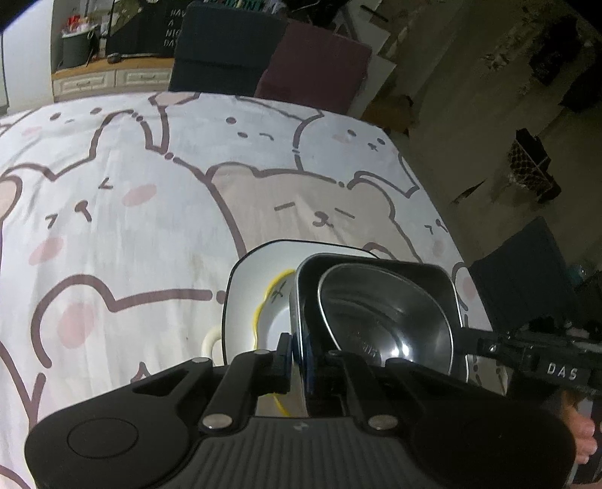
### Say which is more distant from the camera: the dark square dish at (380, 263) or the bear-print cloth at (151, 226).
bear-print cloth

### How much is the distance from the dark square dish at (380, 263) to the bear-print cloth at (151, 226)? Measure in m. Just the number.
0.259

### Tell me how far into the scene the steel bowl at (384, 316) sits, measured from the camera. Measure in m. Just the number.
0.186

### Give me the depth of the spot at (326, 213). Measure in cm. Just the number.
40.7

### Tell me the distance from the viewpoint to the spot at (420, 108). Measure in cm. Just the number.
244.7

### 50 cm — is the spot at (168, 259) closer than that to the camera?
Yes.

